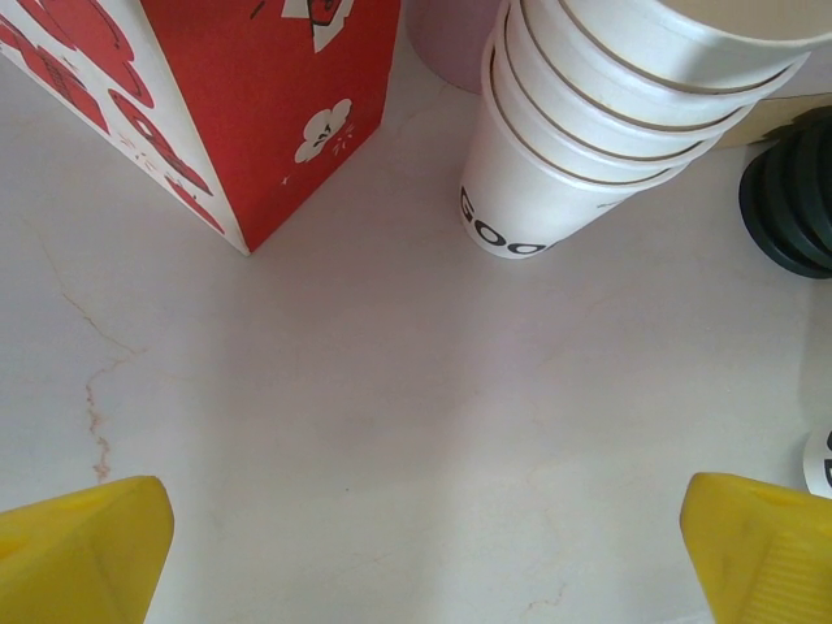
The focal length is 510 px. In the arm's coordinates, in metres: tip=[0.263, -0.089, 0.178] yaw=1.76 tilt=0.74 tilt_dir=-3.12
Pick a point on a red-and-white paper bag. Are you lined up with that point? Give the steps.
Red-and-white paper bag: pixel (247, 104)
Going straight down, the gripper lands at: (373, 474)
Offset right in the image ≈ -0.050 m
Offset up in the image ≈ 0.123 m
Image right, in the arm's axes = (cos(yaw), sin(yaw)) = (cos(1.76), sin(1.76)) = (-0.188, 0.982)
Image up, in the arm's axes = (-sin(yaw), cos(yaw)) = (-0.982, -0.188)
Move = offset right * image right + offset up * image up = -0.050 * (-0.188, 0.982) + 0.123 * (-0.982, -0.188) = (-0.111, -0.072) m
New position = tip + move = (0.263, -0.089) + (-0.111, -0.072) = (0.152, -0.161) m
Length of the move = sqrt((-0.111)^2 + (-0.072)^2) = 0.132 m
Lined up (within 0.02 m)? 0.132 >= 0.02, so no
